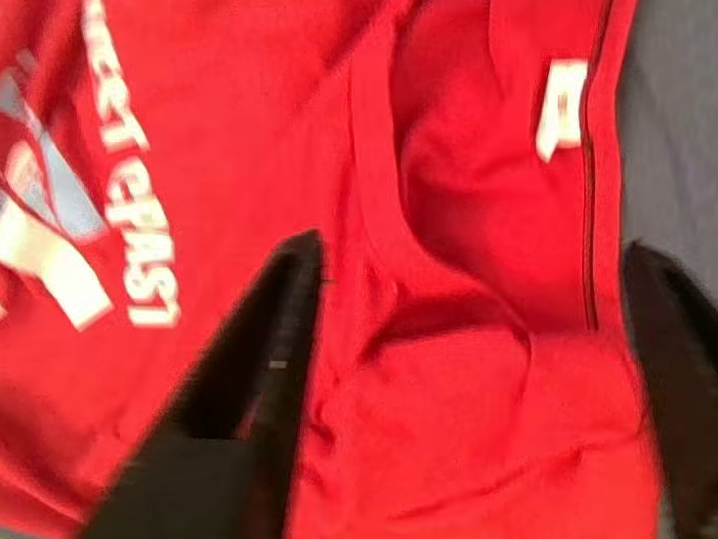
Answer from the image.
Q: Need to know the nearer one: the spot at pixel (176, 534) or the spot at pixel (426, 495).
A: the spot at pixel (176, 534)
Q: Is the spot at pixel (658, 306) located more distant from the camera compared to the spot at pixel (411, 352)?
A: no
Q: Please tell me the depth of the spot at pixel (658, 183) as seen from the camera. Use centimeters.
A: 20.8 centimeters
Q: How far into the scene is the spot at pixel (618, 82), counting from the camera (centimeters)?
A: 20.6 centimeters
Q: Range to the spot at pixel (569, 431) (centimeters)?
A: 21.5 centimeters
